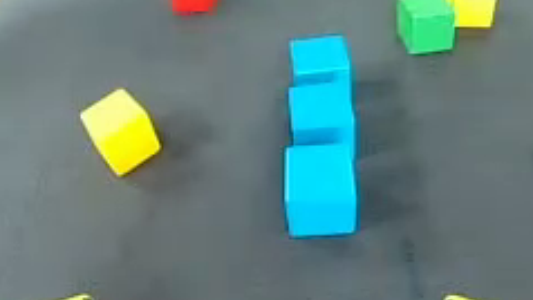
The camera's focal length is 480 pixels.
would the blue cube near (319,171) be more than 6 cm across No.
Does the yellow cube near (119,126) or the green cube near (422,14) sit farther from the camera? green cube
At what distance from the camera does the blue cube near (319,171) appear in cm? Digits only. 20.4
